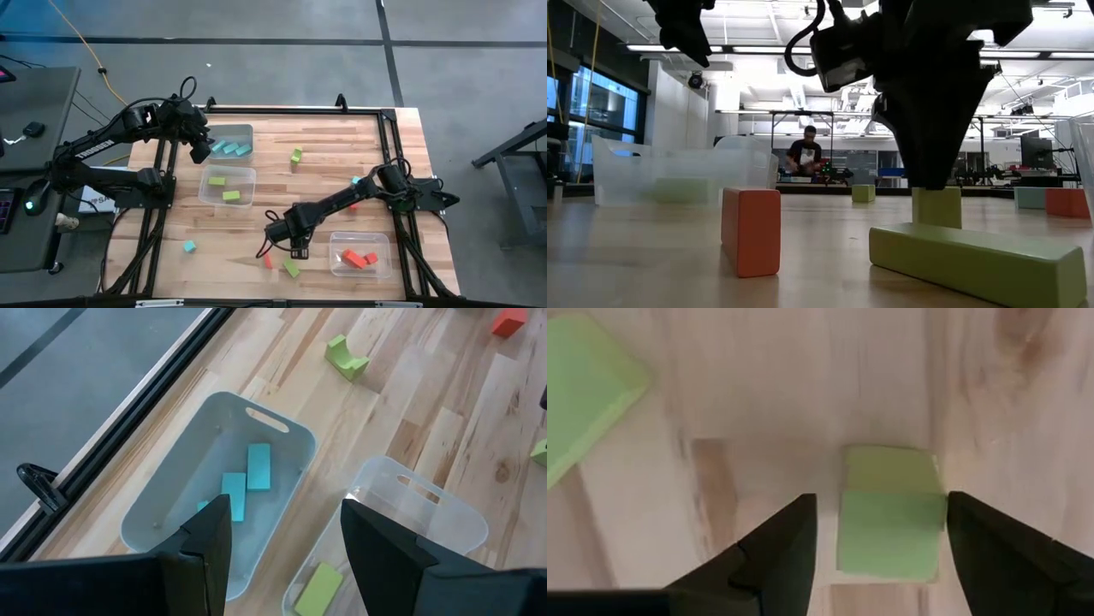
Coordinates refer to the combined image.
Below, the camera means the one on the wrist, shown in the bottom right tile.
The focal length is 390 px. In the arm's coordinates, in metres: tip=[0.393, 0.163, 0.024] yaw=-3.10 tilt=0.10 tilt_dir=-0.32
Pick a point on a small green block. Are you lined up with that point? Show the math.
Small green block: pixel (887, 514)
Where the gripper would land: (888, 507)
Error right in the picture ≈ 0.000 m
Error up in the picture ≈ 0.000 m
Picture right, in the arm's axes = (cos(yaw), sin(yaw)) = (cos(-3.10), sin(-3.10)) = (-0.999, -0.042)
Picture up, in the arm's axes = (-sin(yaw), cos(yaw)) = (0.042, -0.999)
Move = error right × picture right + error up × picture up = 0.000 × (-0.999, -0.042) + 0.000 × (0.042, -0.999) = (0.000, 0.000) m
New position = tip + move = (0.393, 0.163) + (0.000, 0.000) = (0.393, 0.163) m
Distance to move = √(0.000² + 0.000²) = 0.000 m
Lined up (within 0.02 m)? 0.000 < 0.02, so yes
